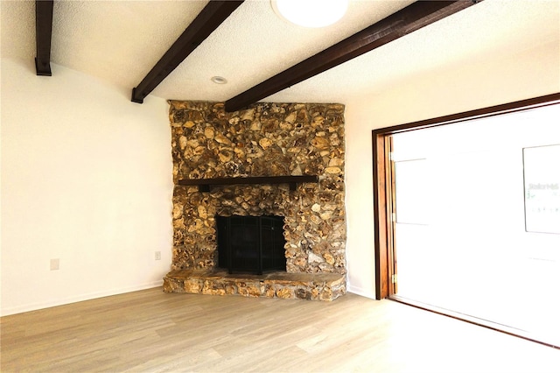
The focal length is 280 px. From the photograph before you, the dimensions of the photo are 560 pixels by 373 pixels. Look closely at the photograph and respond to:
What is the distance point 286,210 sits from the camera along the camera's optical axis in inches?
146

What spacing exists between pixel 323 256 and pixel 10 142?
3699mm

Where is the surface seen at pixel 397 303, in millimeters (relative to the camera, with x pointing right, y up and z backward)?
(1314, -1304, -3145)

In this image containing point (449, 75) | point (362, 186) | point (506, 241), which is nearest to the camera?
point (449, 75)

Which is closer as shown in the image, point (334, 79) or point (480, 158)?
point (334, 79)

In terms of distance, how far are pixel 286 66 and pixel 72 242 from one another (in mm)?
3093

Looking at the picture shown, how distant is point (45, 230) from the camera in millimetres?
3096

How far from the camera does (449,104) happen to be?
2.71 meters

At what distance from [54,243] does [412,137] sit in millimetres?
5556

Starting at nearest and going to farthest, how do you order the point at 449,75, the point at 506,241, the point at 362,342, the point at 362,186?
the point at 362,342 < the point at 449,75 < the point at 362,186 < the point at 506,241

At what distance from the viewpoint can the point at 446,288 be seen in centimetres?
380

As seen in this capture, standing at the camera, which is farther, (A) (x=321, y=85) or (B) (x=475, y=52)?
(A) (x=321, y=85)

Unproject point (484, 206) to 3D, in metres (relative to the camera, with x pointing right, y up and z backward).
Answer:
(3.40, -0.33, -4.68)

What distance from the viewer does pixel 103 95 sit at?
348cm

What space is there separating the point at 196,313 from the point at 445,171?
469 centimetres

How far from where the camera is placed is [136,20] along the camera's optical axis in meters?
2.16

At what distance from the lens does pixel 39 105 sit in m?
3.10

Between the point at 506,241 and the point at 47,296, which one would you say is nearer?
the point at 47,296

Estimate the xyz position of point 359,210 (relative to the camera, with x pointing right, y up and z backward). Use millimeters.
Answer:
(986, -300, -3508)

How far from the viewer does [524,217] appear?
4.34 meters

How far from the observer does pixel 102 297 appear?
337 centimetres

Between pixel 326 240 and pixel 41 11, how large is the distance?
339cm

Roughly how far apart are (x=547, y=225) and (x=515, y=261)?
27.5 inches
